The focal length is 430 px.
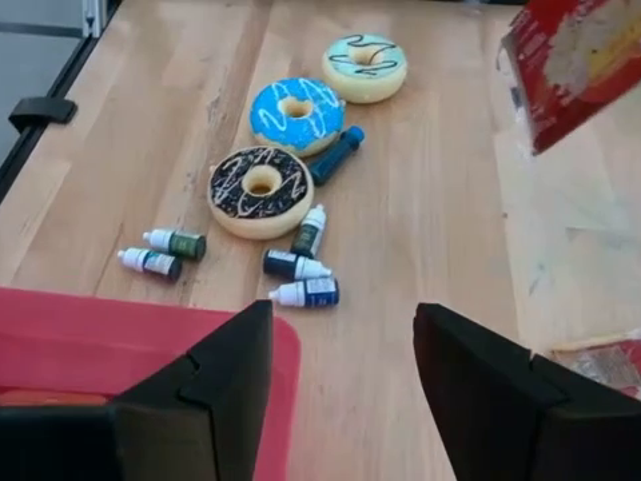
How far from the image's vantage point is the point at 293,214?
322mm

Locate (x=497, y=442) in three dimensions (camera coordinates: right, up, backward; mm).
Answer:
(28, -33, -70)

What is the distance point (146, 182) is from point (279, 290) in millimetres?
162

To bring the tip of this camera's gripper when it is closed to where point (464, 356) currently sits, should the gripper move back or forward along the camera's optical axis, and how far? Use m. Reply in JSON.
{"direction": "back", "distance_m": 0.030}

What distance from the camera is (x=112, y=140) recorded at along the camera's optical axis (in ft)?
1.28

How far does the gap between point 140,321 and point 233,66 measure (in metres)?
0.30

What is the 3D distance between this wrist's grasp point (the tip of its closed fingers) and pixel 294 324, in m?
0.20

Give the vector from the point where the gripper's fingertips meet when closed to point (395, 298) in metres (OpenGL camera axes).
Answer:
(0.049, -0.023, -0.205)

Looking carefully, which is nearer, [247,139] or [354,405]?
[354,405]

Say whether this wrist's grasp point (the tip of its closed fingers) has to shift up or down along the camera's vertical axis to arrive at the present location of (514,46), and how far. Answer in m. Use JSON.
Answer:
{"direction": "up", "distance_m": 0.149}

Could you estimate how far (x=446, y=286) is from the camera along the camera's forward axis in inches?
12.61

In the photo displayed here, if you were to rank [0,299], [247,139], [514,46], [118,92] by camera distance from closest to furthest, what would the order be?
1. [0,299]
2. [514,46]
3. [247,139]
4. [118,92]

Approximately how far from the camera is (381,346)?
29.6cm

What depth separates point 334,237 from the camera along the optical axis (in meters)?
0.34

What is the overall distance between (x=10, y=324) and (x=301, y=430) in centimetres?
20.4

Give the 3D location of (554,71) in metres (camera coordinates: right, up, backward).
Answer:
(0.136, 0.099, -0.257)

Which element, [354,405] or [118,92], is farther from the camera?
[118,92]

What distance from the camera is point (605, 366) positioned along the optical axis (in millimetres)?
279

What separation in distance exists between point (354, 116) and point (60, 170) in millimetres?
270

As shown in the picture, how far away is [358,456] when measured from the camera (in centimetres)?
26.0

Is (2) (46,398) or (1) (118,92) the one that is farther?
(1) (118,92)

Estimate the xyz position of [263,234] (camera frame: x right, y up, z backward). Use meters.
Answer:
(-0.043, 0.004, -0.323)

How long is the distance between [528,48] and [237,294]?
0.25 meters

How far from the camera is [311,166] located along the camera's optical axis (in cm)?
35.7

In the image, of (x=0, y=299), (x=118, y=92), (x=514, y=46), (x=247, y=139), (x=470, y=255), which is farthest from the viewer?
(x=118, y=92)

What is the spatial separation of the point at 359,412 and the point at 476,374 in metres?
0.21

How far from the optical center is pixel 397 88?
16.25 inches
